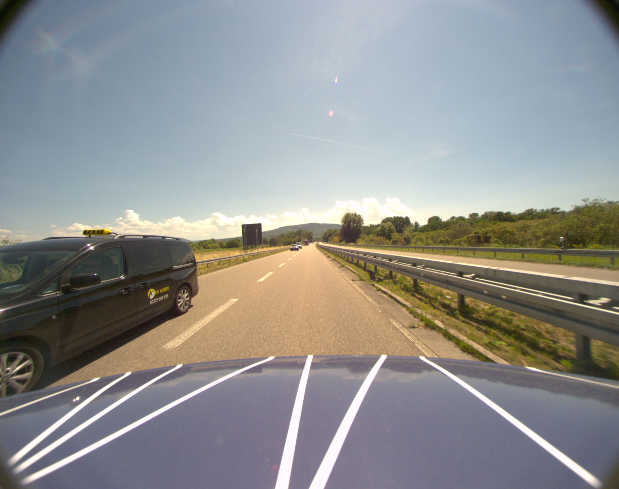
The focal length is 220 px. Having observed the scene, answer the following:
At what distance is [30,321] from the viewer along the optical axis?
233 cm

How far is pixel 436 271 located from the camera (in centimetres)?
506

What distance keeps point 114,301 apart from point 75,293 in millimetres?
546

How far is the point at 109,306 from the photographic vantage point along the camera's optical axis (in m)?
3.24

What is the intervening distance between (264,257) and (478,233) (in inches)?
1188

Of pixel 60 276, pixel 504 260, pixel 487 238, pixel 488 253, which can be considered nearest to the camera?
pixel 60 276

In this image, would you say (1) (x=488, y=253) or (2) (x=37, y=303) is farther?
(1) (x=488, y=253)

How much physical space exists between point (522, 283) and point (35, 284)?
12477 mm

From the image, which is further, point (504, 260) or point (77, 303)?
point (504, 260)

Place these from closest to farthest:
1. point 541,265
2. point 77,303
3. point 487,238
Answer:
1. point 77,303
2. point 541,265
3. point 487,238

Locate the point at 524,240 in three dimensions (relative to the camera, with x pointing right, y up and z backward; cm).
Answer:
(2864, 89, -2919)

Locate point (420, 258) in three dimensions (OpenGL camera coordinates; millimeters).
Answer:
(9242, -964, -18272)

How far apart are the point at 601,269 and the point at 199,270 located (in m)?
20.3

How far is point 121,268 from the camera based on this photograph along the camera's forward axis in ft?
12.0

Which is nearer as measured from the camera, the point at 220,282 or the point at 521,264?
the point at 220,282

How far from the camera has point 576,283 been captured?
7.19 metres

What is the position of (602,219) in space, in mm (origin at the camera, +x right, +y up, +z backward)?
(30266, 2818, -22520)

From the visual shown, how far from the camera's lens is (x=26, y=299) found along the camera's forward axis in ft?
8.76

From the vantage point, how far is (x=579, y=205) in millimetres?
20639

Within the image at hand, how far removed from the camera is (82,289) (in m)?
2.83

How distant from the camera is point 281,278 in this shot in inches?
421

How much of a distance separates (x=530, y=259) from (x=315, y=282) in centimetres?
1319

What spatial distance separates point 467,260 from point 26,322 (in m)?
19.0
